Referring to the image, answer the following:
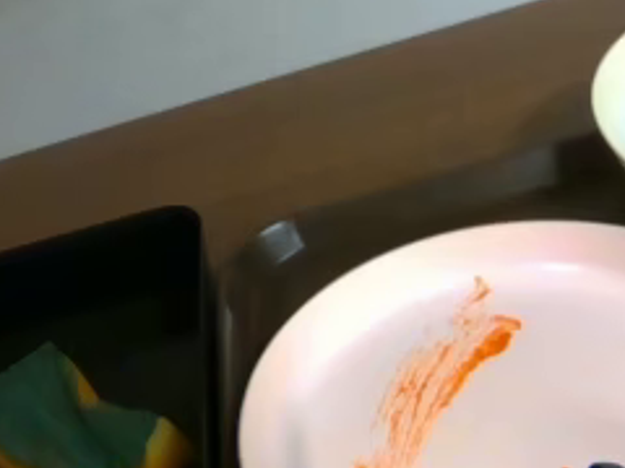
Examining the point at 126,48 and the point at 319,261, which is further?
the point at 126,48

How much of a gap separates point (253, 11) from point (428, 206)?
0.785 feet

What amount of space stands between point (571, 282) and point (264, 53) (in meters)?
0.33

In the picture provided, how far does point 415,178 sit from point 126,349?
0.18 metres

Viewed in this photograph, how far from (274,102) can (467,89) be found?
132 mm

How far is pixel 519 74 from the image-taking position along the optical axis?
1.733ft

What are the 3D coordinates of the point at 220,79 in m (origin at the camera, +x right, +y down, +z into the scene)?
(-0.070, -0.114, 0.621)

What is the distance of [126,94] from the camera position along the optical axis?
24.38 inches

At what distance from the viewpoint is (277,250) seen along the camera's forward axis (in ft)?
1.40

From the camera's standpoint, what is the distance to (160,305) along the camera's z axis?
0.41 meters

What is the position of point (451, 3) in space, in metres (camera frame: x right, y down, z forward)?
(0.093, -0.160, 0.608)

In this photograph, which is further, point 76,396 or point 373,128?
point 373,128

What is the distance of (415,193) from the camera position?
44.0cm

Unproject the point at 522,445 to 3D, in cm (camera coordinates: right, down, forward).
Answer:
(6.8, 7.1, 30.0)

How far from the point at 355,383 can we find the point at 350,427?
2.1 centimetres

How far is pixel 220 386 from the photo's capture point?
34.6 centimetres

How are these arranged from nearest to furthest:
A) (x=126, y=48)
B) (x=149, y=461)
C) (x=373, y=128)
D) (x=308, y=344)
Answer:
(x=149, y=461) → (x=308, y=344) → (x=373, y=128) → (x=126, y=48)

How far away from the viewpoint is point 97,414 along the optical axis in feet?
1.05

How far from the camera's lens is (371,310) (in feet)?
1.18

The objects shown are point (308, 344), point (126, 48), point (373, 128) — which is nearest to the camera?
point (308, 344)

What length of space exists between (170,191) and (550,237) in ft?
0.79

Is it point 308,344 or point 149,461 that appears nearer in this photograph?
point 149,461

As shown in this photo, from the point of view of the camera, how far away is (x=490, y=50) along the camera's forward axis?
566 millimetres
